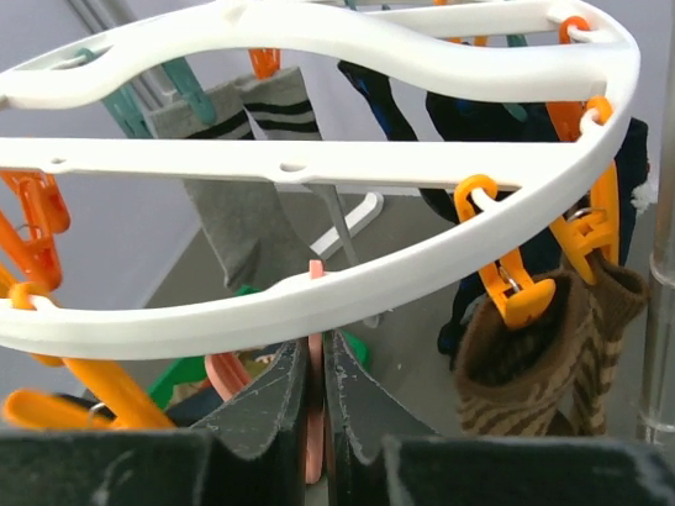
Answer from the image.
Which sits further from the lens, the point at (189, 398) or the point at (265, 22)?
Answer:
The point at (189, 398).
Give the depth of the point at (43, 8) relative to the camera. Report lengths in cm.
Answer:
Roughly 76.3 cm.
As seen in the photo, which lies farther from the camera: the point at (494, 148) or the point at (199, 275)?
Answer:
The point at (199, 275).
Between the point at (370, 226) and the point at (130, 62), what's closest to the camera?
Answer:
The point at (130, 62).
